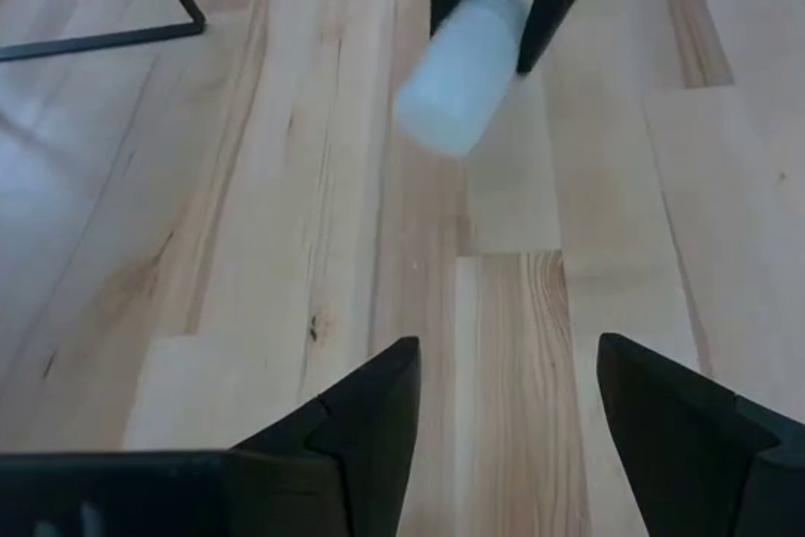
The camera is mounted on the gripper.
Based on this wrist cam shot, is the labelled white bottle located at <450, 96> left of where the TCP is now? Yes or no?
Yes
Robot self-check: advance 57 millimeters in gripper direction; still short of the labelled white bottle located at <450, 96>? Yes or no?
Yes
